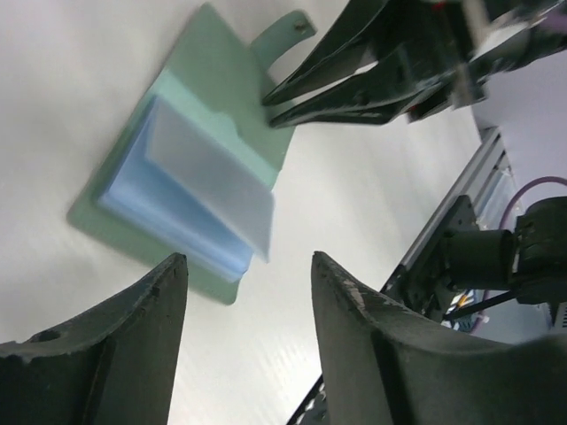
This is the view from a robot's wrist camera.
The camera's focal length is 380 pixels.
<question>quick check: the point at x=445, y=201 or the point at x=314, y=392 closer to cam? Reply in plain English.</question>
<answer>The point at x=314, y=392 is closest.</answer>
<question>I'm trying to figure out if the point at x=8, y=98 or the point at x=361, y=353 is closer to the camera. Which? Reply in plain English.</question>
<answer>I'd say the point at x=361, y=353.</answer>
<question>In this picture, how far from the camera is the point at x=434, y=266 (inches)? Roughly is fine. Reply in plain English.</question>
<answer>16in from the camera.</answer>
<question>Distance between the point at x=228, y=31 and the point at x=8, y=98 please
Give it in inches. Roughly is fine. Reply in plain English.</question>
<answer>They're about 6in apart.</answer>
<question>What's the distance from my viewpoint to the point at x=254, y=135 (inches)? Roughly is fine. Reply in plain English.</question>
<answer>About 10in.</answer>
